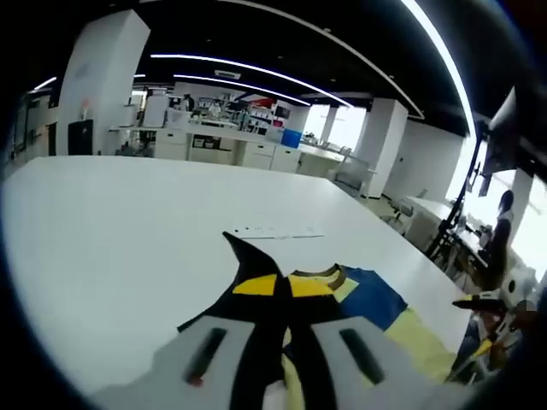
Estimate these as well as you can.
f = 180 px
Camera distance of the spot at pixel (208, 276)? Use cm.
Seen from the camera, the spot at pixel (208, 276) lies at a depth of 30.0 cm.

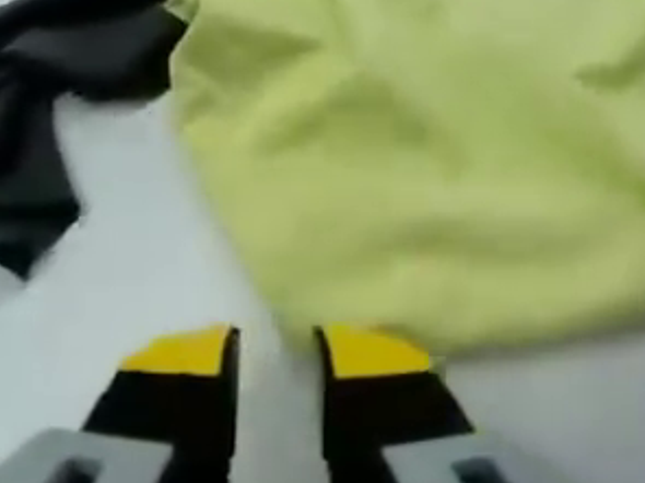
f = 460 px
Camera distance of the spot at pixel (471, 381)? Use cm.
Seen from the camera, the spot at pixel (471, 381) lies at a depth of 14.0 cm.

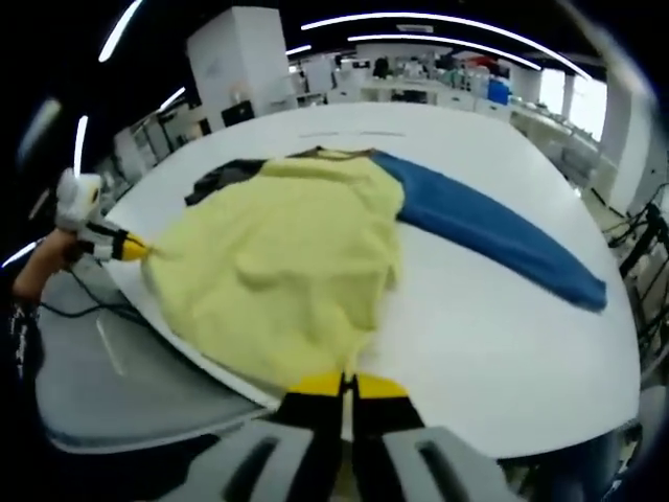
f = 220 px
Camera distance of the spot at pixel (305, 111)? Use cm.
Seen from the camera, the spot at pixel (305, 111) lies at a depth of 86.6 cm.

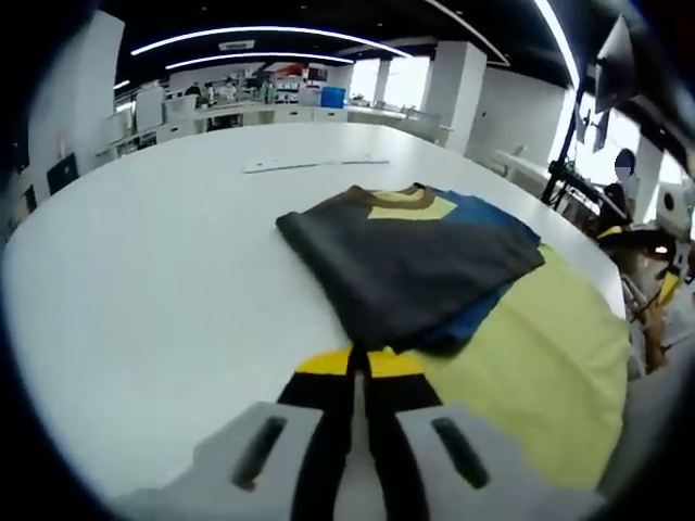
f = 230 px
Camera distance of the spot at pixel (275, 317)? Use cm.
Seen from the camera, the spot at pixel (275, 317) lies at a depth of 13.9 cm.

